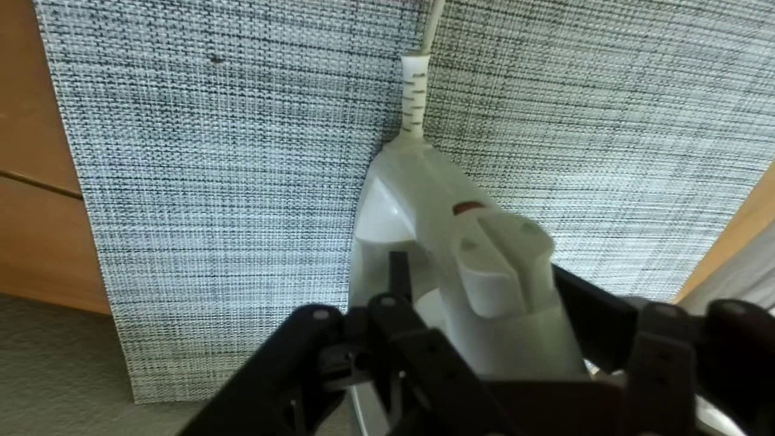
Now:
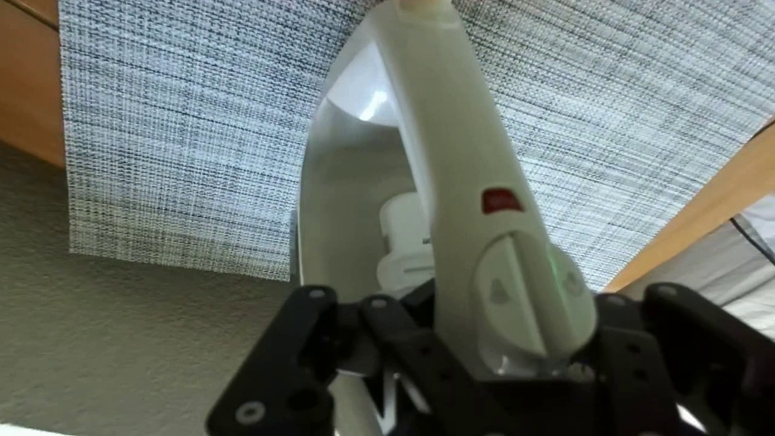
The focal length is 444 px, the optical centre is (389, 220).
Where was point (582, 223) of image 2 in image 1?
[615, 276]
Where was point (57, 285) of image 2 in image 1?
out of view
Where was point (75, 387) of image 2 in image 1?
out of view
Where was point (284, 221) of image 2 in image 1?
hidden
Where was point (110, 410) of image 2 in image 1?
out of view
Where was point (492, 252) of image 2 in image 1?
moved
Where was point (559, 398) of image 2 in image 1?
on the gripper
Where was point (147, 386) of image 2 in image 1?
out of view
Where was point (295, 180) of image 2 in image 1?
hidden
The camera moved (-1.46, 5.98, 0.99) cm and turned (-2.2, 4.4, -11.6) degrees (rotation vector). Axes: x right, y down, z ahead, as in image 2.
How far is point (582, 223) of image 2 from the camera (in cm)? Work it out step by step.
Same point in image 1: (615, 276)
Lens distortion: small
Without the rotation = (615, 276) rotated by (2.2, -4.4, 11.6) degrees = (559, 296)
Shift in y = 296 - 223 = 73 px
Pixels from centre = 296 - 220 = 76 px
Depth = (focal length * move down - pixels from centre * move ahead) / shift = (444 * 5.98 - 76 * 0.99) / 73 = (2655.12 - 75.24) / 73 = 2579.88 / 73 = 35.3 cm
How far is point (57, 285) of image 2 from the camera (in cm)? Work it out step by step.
Same point in image 1: out of view, so can't triangulate
Depth ~ 30.3 cm
